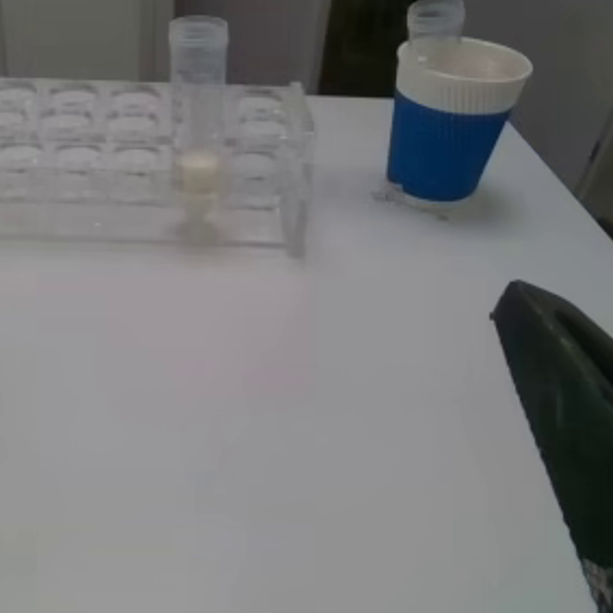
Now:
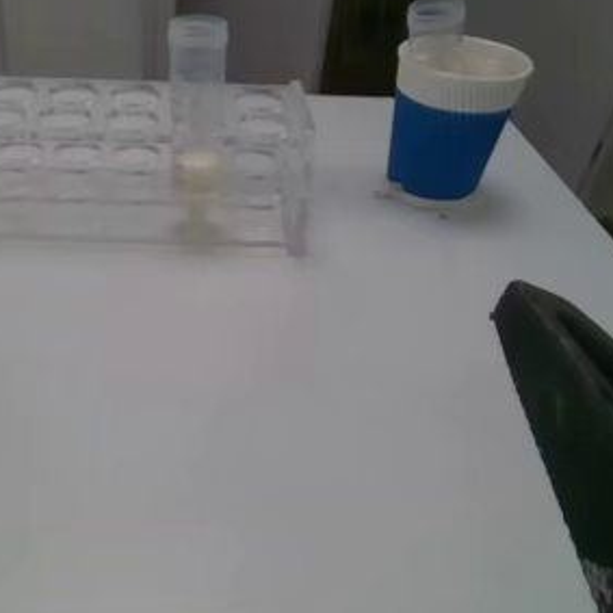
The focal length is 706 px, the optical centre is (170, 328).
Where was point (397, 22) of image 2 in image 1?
[396, 23]
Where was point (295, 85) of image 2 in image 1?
[296, 86]
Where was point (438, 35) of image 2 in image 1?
[437, 37]
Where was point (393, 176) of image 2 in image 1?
[392, 177]
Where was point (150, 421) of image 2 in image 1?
[151, 422]
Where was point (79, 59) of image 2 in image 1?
[78, 60]
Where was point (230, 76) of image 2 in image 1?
[231, 78]
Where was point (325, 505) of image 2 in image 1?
[326, 506]
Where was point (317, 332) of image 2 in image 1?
[317, 333]
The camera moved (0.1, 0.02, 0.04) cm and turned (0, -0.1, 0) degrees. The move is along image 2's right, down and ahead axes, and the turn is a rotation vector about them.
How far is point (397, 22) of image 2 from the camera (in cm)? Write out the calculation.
Same point in image 1: (396, 23)
Lens distortion: small
Corrected for the turn = (396, 23) rotated by (0, 0.1, 0) degrees = (397, 23)
Shift in y = 23 - 22 = 1 px, too small to triangulate
Depth by eye: about 260.7 cm
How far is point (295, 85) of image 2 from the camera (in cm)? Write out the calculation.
Same point in image 1: (296, 86)
Lens distortion: small
Corrected for the turn = (296, 86) rotated by (0, 0.1, 0) degrees = (297, 86)
Shift in x = 297 - 295 = 2 px, too small to triangulate
Depth by eye: about 42.3 cm
